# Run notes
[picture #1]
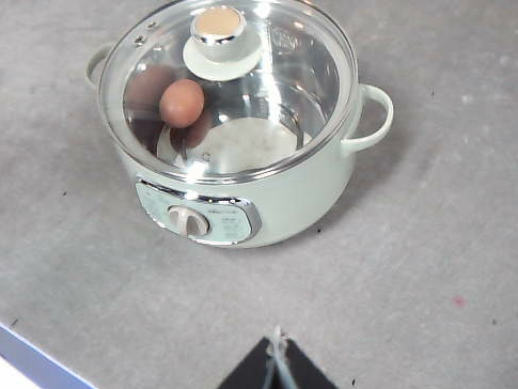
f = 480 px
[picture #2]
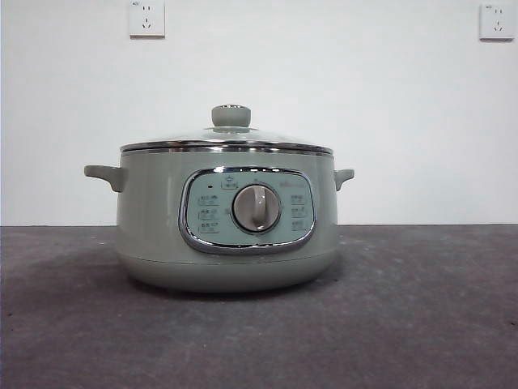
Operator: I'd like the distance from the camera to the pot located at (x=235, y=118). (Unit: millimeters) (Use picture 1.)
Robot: 548 mm.
